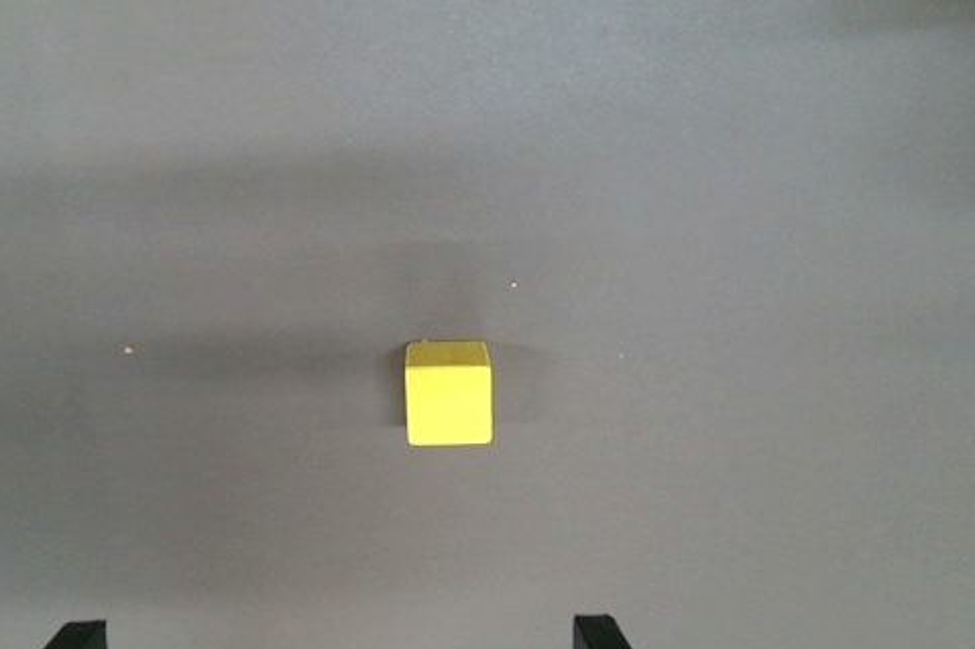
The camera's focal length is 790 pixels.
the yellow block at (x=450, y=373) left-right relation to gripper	Right.
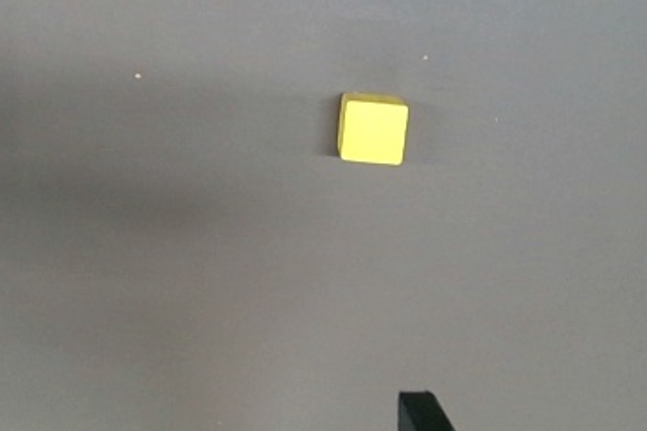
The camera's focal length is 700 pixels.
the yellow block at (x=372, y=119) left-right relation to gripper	Right.
